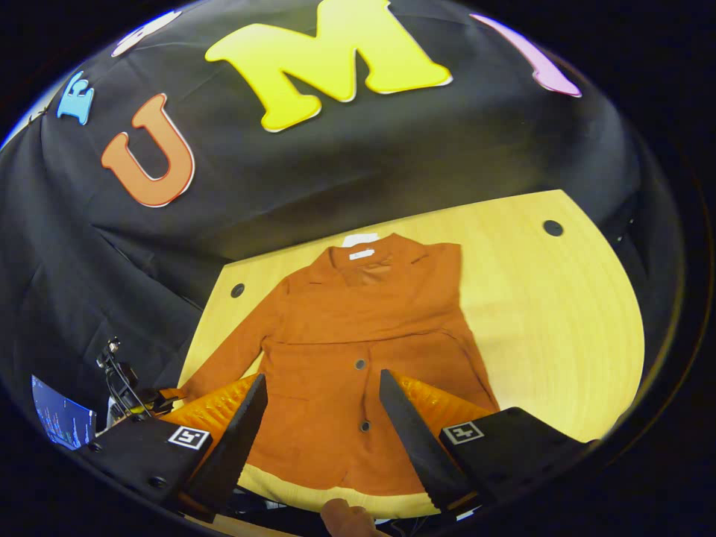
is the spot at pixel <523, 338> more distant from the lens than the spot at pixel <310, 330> No
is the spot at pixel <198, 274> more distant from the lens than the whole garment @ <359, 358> Yes
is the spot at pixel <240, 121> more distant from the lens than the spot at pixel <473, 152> No
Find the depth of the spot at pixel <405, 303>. 16.6 inches
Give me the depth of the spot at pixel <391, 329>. 15.6 inches
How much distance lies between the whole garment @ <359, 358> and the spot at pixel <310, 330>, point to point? 4.8 inches
